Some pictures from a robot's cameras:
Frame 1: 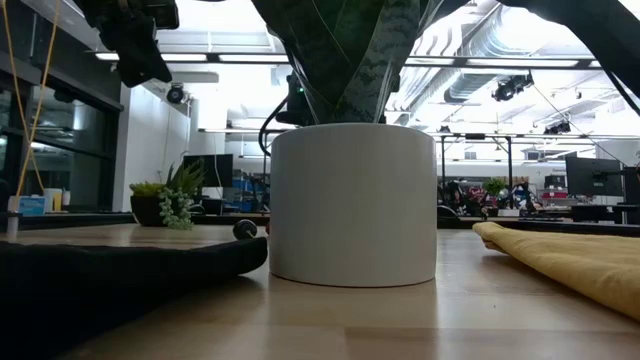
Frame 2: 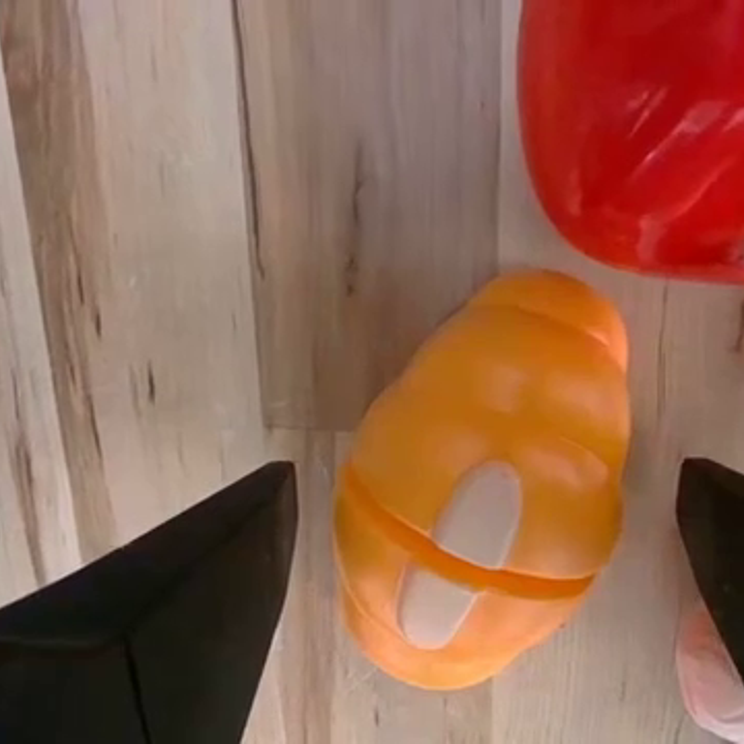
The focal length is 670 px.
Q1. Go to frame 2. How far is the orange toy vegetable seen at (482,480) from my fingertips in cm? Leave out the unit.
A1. 2.3

